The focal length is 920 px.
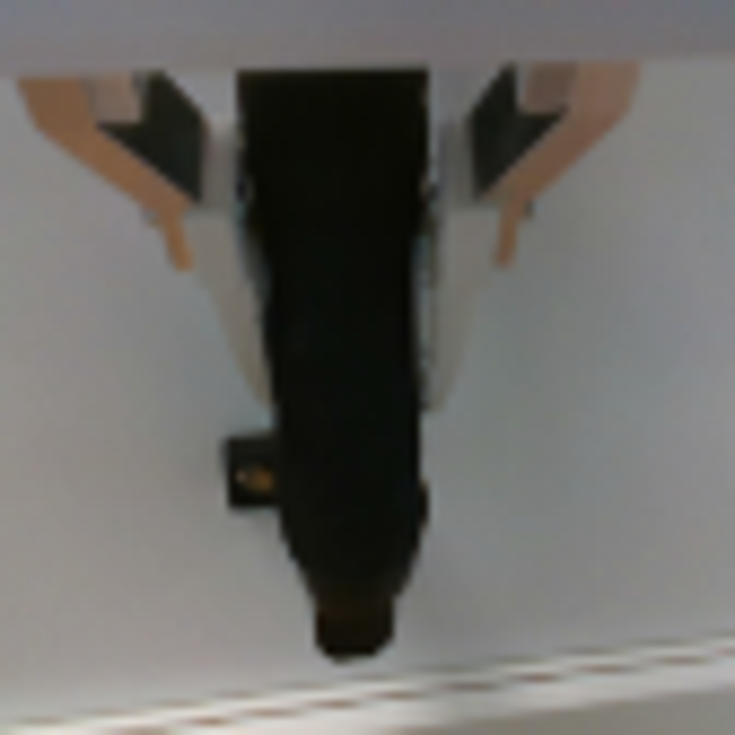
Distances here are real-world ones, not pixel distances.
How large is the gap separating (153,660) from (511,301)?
0.239 meters

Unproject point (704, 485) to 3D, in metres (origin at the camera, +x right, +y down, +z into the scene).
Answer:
(0.157, 0.056, 0.444)

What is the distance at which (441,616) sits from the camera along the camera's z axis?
1.481 feet

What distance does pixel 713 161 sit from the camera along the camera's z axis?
375mm

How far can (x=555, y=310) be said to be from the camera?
391mm

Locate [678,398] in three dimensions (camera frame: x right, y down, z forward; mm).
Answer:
(137, 13, 421)

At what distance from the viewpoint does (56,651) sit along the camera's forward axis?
432 millimetres

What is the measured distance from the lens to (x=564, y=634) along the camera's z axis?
18.34 inches

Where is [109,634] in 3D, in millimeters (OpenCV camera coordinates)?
(-124, 124, 431)

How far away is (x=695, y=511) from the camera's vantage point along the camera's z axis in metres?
0.450

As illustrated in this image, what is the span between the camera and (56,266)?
1.159 ft

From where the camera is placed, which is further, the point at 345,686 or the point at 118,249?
the point at 345,686

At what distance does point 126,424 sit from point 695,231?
0.251 meters

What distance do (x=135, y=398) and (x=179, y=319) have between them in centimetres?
4.0

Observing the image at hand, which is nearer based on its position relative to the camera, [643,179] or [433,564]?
[643,179]

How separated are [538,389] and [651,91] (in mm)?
130

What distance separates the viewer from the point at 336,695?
0.453m

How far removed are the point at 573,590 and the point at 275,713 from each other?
6.17 inches

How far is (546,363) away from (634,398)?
4.8cm

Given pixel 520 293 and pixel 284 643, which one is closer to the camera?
pixel 520 293

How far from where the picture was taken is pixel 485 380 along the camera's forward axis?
40.0cm
